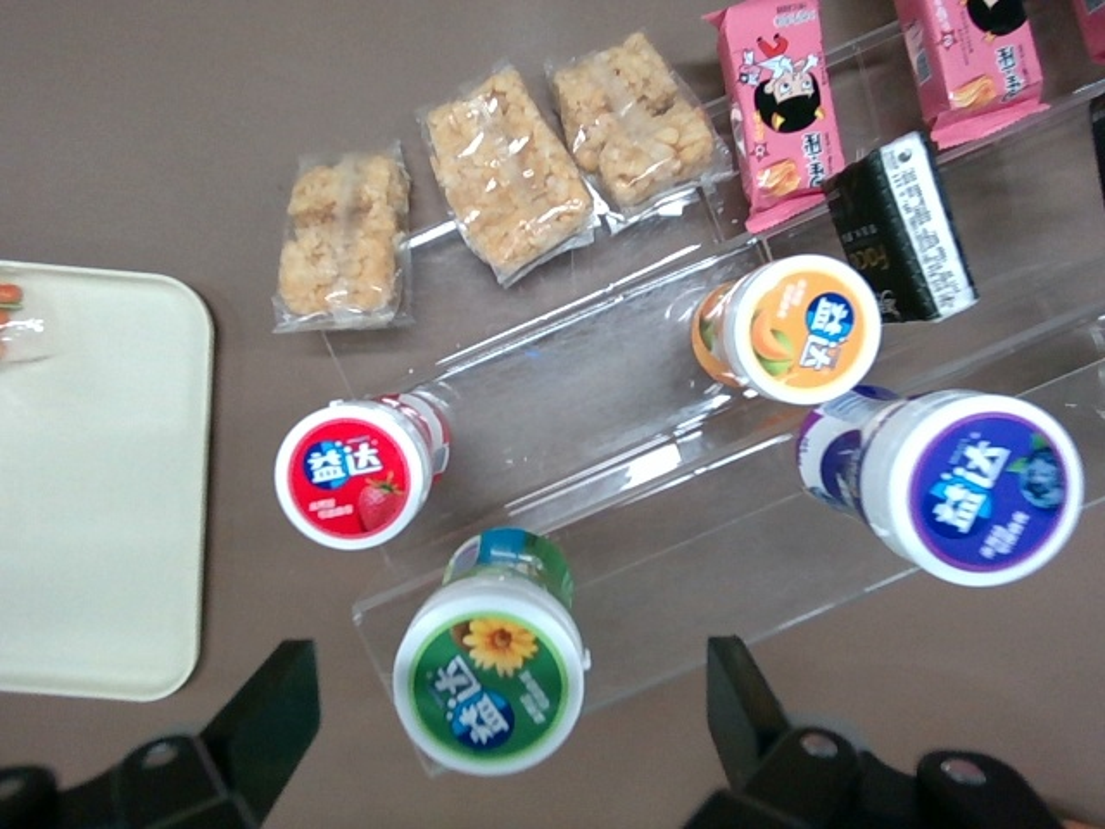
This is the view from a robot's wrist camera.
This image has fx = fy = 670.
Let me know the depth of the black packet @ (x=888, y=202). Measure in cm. 26.6 cm.
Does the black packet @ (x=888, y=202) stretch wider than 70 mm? nope
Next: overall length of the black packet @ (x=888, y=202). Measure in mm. Probably 71 mm.
